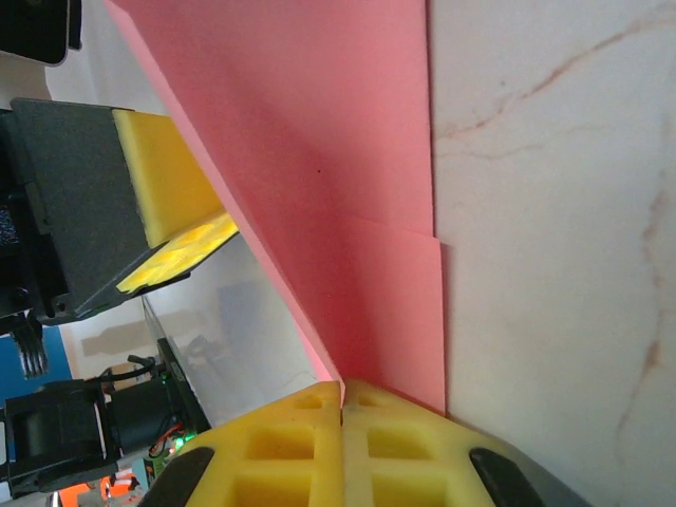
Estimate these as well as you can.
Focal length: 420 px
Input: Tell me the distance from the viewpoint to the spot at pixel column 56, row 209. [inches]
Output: I'd estimate 4.3 inches.
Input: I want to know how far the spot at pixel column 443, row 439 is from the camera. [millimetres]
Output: The camera is 67 millimetres from the spot at pixel column 443, row 439.
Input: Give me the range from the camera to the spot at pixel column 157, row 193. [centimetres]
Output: About 10.3 centimetres.
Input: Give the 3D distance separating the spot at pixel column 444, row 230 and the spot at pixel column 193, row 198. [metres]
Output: That's roughly 0.067 metres.
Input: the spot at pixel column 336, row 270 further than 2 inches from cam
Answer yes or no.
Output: Yes
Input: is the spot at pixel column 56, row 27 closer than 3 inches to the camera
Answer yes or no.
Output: No
